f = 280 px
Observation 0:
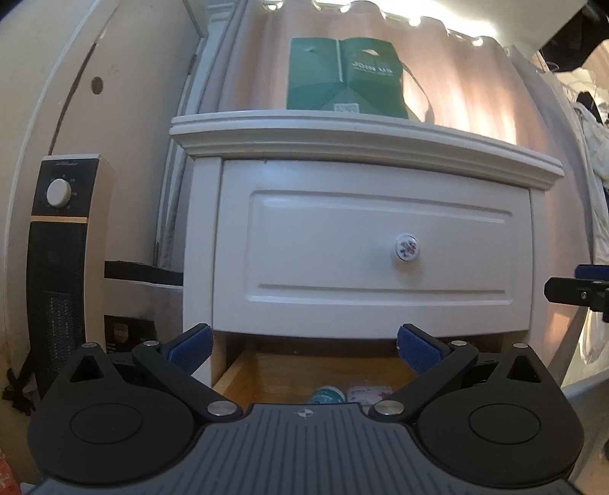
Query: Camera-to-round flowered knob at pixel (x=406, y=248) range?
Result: 10.6 inches.
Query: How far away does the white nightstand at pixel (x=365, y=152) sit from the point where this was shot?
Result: 11.2 inches.
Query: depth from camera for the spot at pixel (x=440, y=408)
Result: 2.2 inches.
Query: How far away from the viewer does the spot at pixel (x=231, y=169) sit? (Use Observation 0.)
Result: 11.7 inches.
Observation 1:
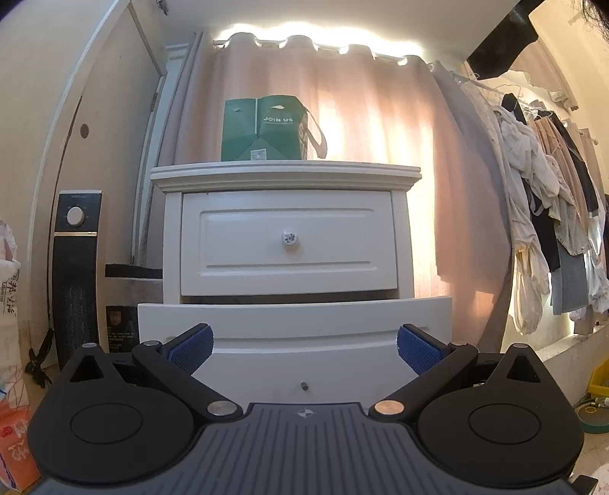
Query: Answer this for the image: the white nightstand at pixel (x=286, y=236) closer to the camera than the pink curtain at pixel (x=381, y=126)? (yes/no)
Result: Yes.
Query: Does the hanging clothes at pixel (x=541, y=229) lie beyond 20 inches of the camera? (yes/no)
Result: Yes.
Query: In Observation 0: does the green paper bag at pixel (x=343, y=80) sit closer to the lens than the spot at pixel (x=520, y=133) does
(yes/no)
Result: Yes.
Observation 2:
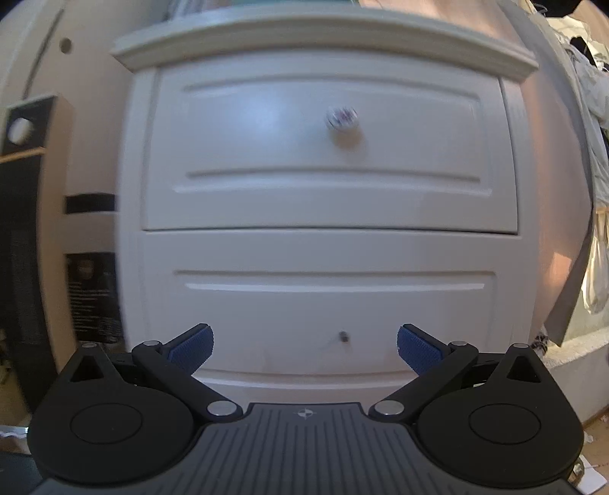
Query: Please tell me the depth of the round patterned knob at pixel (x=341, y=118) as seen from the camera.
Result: 8.7 inches.
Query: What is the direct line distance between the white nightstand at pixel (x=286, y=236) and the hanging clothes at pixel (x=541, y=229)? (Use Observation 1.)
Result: 48.0 inches.
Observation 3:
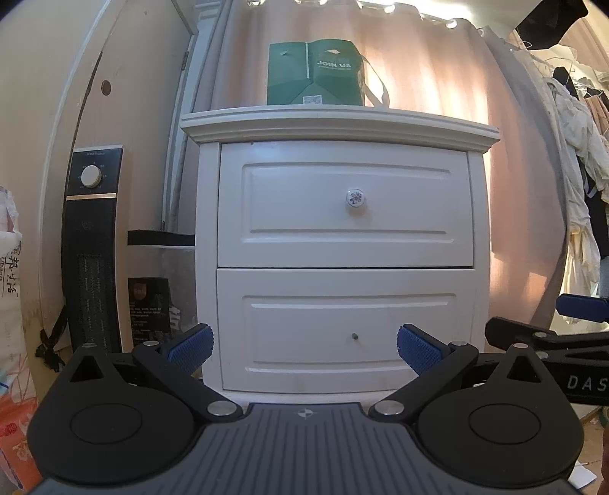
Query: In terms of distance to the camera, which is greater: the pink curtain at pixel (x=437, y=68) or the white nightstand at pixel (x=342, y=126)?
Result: The pink curtain.
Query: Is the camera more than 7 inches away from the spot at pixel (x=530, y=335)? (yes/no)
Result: No.
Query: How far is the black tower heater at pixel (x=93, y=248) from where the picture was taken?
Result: 15.1 inches.
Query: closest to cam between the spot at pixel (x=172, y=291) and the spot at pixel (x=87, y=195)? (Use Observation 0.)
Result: The spot at pixel (x=87, y=195).
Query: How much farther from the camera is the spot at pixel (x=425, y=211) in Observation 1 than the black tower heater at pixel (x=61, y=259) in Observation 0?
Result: 31.4 inches.
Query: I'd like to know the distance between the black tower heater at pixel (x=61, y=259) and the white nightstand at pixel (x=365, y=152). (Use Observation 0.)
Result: 15.8 inches.
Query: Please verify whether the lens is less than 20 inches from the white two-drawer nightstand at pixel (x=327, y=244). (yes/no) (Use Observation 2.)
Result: Yes.
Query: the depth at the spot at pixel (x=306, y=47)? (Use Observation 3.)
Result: 17.2 inches.
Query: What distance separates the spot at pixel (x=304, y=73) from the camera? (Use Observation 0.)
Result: 13.5 inches.
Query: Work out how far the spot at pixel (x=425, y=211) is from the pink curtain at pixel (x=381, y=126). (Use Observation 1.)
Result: 15.3 inches.
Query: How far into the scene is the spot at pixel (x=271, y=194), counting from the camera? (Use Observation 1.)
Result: 20.0 inches.
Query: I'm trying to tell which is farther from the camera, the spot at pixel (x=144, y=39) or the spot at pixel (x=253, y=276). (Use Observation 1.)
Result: The spot at pixel (x=144, y=39).
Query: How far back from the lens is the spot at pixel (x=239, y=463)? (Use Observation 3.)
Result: 1.7 inches.
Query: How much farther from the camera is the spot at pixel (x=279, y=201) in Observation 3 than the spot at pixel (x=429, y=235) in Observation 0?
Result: 4.4 inches.
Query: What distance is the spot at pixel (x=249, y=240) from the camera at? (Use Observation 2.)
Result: 9.8 inches.
